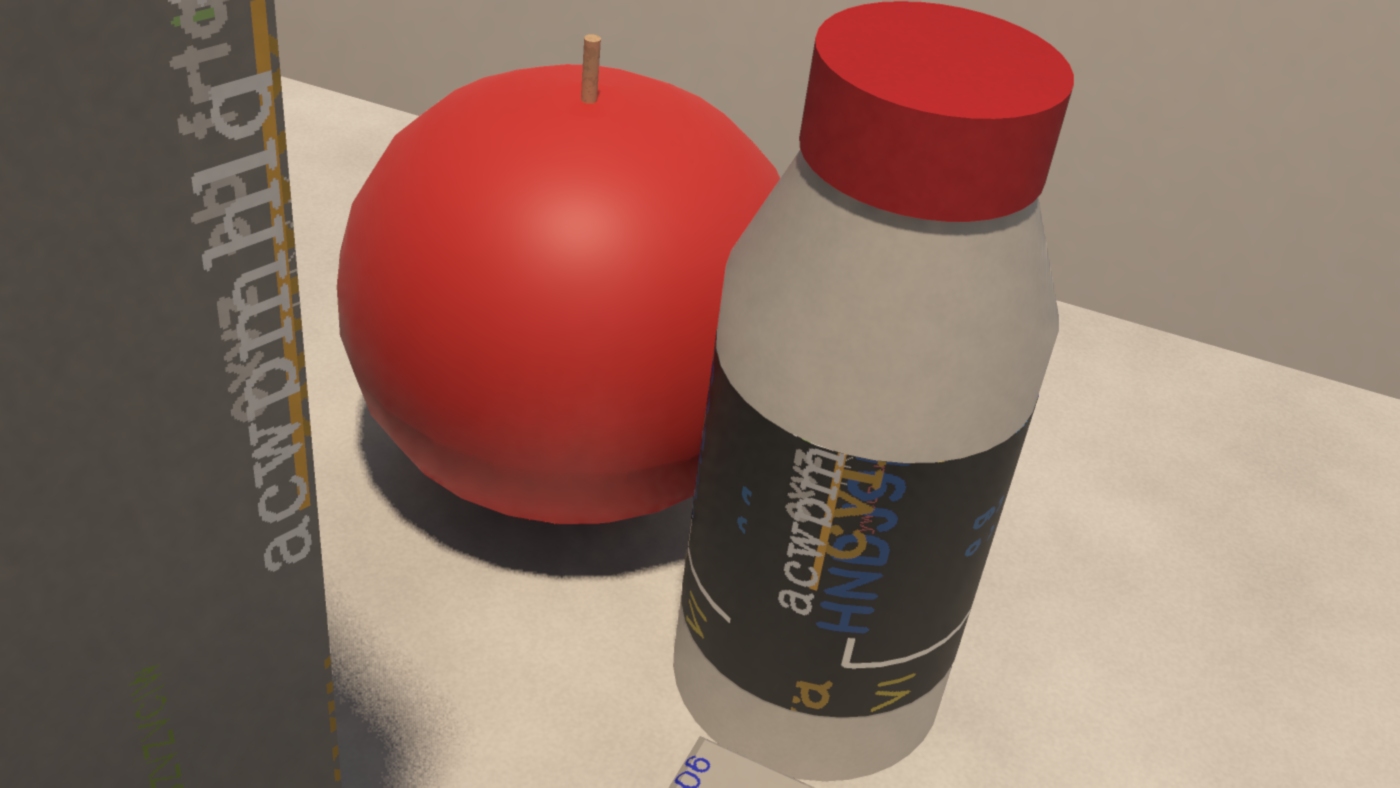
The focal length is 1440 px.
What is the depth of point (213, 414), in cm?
10.9
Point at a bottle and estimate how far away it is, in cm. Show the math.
Position in the image: (871, 390)
Edge pixels: (715, 342), (1025, 436)
Span in pixels = sqrt((1025 - 715)^2 + (436 - 342)^2) = 324 px
Real span ≈ 4.1 cm
Depth = focal length * real span / span in pixels = 1440 * 4.1 / 324 = 18.2 cm
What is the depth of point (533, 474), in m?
0.219
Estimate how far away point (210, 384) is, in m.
0.107
